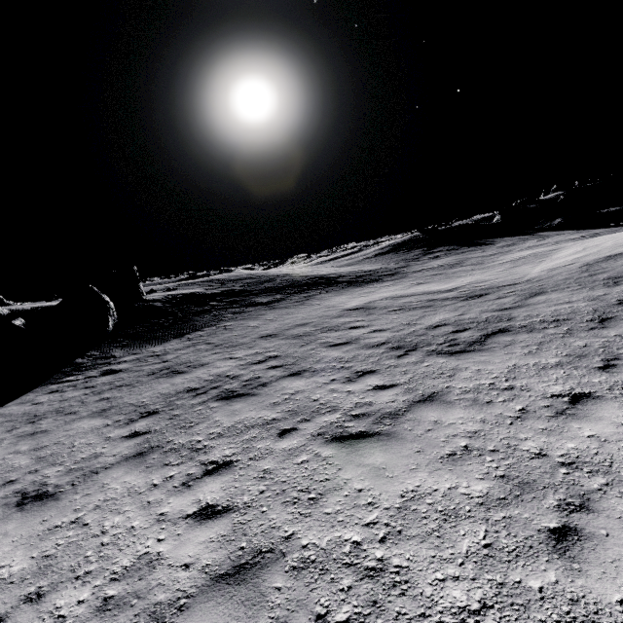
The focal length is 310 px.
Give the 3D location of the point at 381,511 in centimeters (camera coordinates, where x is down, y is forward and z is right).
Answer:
(229, 356, 80)

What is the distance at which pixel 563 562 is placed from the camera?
8.61 feet

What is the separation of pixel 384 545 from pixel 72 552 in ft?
13.1

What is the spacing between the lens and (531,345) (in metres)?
7.27

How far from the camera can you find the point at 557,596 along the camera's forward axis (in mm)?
2396

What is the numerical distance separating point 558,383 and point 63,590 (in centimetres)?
752

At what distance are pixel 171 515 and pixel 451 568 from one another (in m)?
3.55

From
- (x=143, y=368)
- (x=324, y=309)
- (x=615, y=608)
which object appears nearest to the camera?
(x=615, y=608)

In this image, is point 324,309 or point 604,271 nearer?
point 604,271

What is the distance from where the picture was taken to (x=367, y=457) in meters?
4.59

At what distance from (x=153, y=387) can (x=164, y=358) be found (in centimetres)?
368

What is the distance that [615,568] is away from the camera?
2.50 m

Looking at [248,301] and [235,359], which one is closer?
[235,359]

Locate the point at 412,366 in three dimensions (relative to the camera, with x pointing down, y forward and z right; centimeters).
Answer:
(136, 769, 249)

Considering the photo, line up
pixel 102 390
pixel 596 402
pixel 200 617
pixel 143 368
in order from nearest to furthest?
1. pixel 200 617
2. pixel 596 402
3. pixel 102 390
4. pixel 143 368

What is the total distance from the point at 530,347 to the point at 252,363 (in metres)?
7.96

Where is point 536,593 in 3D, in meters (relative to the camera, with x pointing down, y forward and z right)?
(2.21, 2.45, 1.77)

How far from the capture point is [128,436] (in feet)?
23.8

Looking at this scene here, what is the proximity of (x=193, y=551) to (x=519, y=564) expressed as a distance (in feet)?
11.0

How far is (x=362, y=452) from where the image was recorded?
4.73 metres

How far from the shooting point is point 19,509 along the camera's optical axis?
17.4ft

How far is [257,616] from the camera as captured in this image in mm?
2738

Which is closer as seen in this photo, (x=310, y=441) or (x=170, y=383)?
(x=310, y=441)
